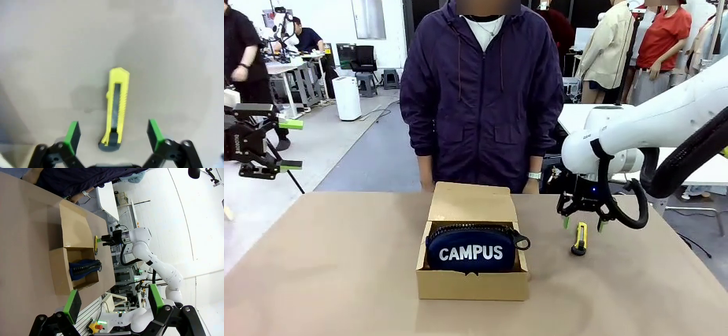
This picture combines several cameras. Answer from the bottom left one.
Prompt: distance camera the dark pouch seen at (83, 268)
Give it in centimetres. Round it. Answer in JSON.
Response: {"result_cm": 48}

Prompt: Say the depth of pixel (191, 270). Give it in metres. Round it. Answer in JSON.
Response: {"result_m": 3.56}

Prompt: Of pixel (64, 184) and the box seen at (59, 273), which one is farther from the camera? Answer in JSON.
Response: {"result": "pixel (64, 184)"}

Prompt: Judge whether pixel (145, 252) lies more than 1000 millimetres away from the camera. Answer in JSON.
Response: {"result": false}

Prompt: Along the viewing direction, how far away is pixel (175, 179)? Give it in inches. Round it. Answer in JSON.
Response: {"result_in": 142}

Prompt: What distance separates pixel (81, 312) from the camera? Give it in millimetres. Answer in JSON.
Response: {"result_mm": 792}

